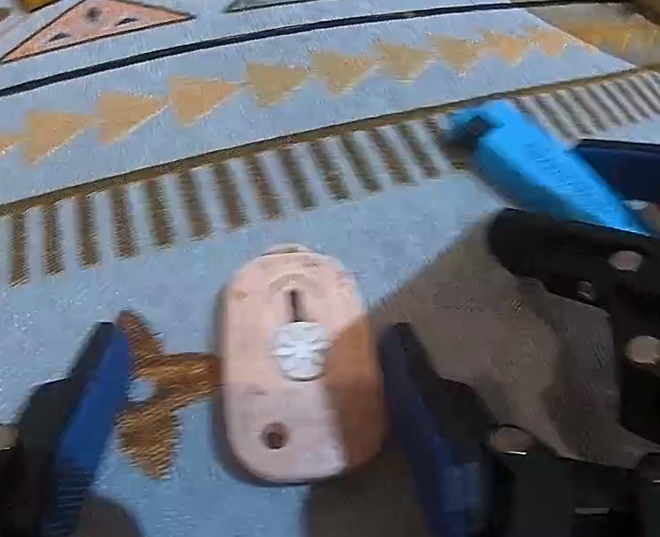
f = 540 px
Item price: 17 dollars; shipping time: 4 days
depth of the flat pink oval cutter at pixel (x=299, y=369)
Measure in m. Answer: Around 0.122 metres.
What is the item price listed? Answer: 17 dollars
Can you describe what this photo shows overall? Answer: A small pale pink, rounded cutter with a white slider lies between the dark jaws of a gripper. It rests on a light blue patterned fabric with golden-brown stripes and triangles. A bright blue object and more black gripper parts are visible on the right.
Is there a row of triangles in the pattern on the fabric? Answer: Yes, a row of golden triangles runs across the fabric.
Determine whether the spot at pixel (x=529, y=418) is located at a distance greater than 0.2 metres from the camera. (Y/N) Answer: N
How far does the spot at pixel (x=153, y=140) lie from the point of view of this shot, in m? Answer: About 0.161 metres from the camera.
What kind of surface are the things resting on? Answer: They are on a light blue fabric with a golden-brown pattern.
